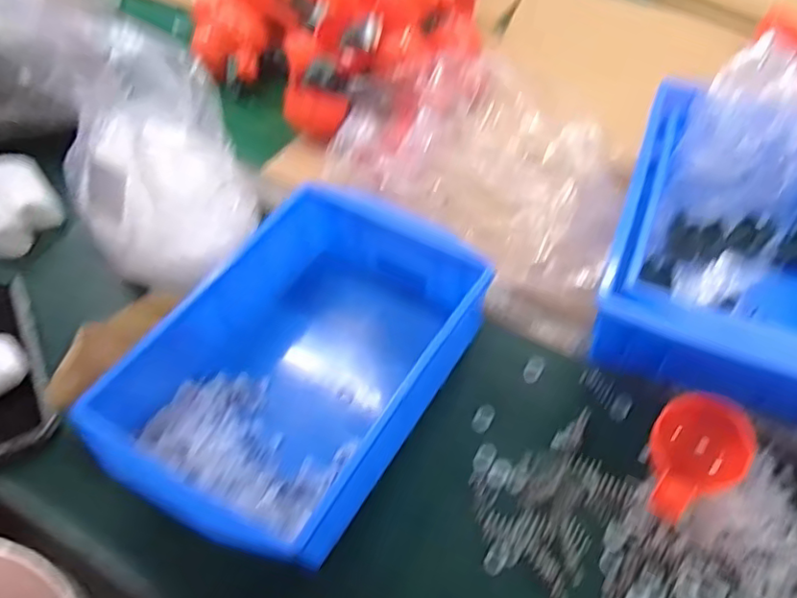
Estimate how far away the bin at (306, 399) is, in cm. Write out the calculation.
Edge pixels: (390, 203), (177, 520)
Actual size ≈ 27.7 cm
Apparent size = √((390 − 177)² + (520 − 203)²) = 382 px
Focal length ≈ 610 px
Depth = focal length × actual size / apparent size = 610 × 27.7 / 382 = 44.2 cm
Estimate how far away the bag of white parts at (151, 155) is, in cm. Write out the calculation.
Edge pixels: (97, 25), (198, 282)
Actual size ≈ 20.9 cm
Apparent size = √((198 − 97)² + (282 − 25)²) = 276 px
Depth = focal length × actual size / apparent size = 610 × 20.9 / 276 = 46.2 cm
